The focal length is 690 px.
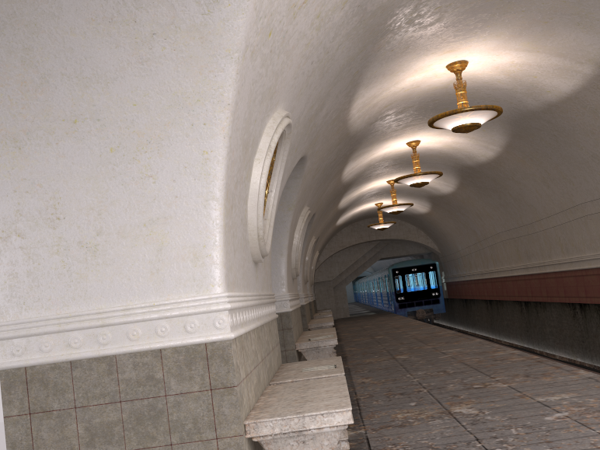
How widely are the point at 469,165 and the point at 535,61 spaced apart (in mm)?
6737

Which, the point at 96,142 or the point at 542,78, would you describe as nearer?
the point at 96,142

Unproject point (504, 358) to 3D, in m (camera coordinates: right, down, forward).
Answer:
(2.69, 1.76, 8.93)

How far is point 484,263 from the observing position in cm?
2140

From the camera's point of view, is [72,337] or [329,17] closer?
[72,337]

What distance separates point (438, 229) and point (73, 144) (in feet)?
74.2

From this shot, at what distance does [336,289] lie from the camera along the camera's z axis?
101ft

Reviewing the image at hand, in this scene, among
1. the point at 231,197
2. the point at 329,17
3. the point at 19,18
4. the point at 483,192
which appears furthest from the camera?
the point at 483,192

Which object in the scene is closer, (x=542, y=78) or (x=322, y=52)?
(x=322, y=52)

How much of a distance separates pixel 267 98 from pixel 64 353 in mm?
2123

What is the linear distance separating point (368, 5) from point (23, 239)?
3.52 metres

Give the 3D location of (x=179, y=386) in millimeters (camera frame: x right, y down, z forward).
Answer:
(-659, 888, 3791)

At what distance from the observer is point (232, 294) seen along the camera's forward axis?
4000 millimetres

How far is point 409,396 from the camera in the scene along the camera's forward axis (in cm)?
696

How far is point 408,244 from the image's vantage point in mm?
30746

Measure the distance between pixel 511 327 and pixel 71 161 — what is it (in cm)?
1779

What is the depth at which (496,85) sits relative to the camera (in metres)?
10.3

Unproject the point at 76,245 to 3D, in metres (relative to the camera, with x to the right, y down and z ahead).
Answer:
(-1.24, 0.11, 3.89)

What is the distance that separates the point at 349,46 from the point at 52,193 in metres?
3.53

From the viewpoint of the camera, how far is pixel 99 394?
150 inches

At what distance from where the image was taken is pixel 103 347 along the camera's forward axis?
3828 mm

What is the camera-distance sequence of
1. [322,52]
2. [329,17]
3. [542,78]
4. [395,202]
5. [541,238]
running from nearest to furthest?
[329,17], [322,52], [542,78], [541,238], [395,202]

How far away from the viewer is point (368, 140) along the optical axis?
1228 centimetres
